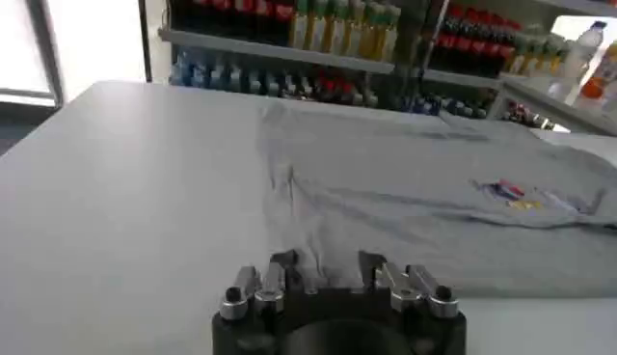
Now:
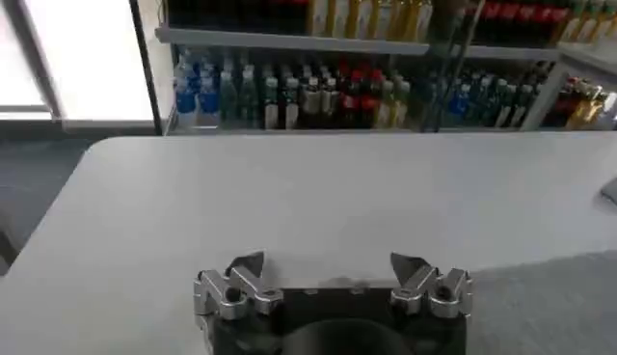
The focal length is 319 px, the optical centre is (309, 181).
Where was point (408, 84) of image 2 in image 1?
[376, 98]
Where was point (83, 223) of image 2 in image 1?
[87, 115]
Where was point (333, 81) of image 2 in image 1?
[309, 89]
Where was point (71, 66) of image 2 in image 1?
[80, 60]
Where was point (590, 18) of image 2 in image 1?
[533, 57]
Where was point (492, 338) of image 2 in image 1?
[329, 189]
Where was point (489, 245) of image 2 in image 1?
[355, 158]
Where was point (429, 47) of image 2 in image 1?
[394, 67]
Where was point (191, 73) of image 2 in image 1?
[186, 71]
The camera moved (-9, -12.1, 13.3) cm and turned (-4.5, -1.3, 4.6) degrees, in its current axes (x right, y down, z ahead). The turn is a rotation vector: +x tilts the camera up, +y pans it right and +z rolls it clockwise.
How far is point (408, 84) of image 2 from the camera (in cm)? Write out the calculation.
Match in image 1: (376, 98)
Lens distortion: small
With the camera's turn undone = (376, 98) rotated by (4.5, 1.3, -4.6) degrees = (377, 65)
Shift in x = 377 - 408 = -31 px
Pixels from centre = 377 - 309 = 68 px
Depth = (focal length * move right - pixels from centre * move ahead) / shift = (319 * (-9) - 68 * 13.3) / (-31) = (-2871 - 904.4) / (-31) = -3775.4 / (-31) = 121.8 cm
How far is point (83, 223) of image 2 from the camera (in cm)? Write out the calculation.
Match in image 1: (87, 115)
Lens distortion: small
With the camera's turn undone = (87, 115) rotated by (4.5, 1.3, -4.6) degrees = (88, 108)
Shift in y = 108 - 223 = -115 px
Pixels from centre = 108 - 181 = -73 px
Depth = (focal length * move down - pixels from centre * move ahead) / shift = (319 * (-12.1) - (-73) * 13.3) / (-115) = (-3859.9 - (-970.9)) / (-115) = -2889 / (-115) = 25.1 cm
